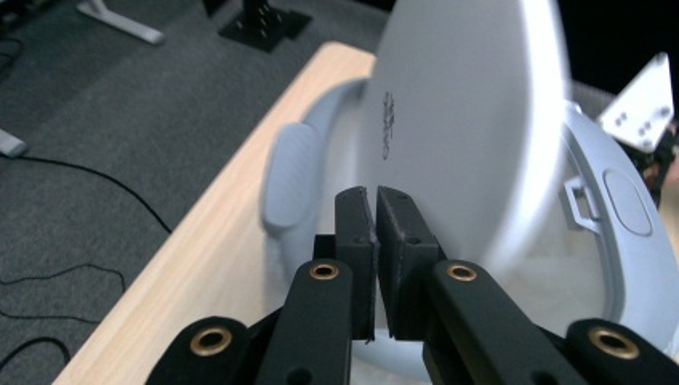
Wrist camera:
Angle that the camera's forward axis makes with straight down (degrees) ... 30°
